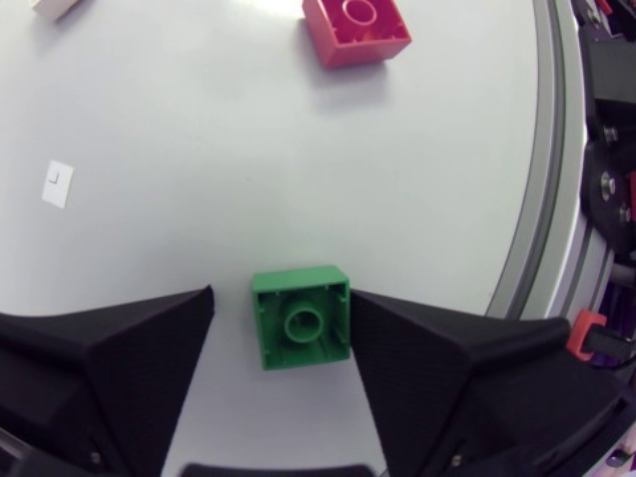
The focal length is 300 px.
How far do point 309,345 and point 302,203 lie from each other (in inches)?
2.10

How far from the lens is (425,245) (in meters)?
0.128

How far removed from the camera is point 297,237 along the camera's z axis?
0.115 meters

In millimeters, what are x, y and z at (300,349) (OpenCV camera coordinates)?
(-6, 41, 105)

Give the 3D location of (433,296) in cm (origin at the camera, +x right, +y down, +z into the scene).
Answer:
(5.5, 2.8, 13.3)

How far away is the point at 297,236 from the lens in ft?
0.378

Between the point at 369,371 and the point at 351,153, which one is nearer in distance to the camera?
the point at 369,371

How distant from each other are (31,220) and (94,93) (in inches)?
2.60

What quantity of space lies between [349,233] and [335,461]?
0.136m

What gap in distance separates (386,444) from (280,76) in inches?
5.21

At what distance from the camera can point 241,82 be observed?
10.1cm

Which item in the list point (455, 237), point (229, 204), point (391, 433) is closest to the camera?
point (391, 433)

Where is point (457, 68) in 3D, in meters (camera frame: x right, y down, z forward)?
(0.072, -0.080, 0.119)

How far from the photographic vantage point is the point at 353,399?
135 mm

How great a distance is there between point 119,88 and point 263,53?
0.061 metres

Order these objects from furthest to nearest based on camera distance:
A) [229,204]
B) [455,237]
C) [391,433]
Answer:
[455,237]
[229,204]
[391,433]

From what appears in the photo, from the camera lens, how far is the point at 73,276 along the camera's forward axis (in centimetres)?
9.8

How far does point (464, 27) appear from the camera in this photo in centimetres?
11.7

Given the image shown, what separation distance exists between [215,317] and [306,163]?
0.234 ft

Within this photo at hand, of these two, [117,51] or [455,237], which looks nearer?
[117,51]

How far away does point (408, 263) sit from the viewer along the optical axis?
127mm

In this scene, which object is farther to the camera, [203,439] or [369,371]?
[203,439]

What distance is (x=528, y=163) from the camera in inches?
5.36
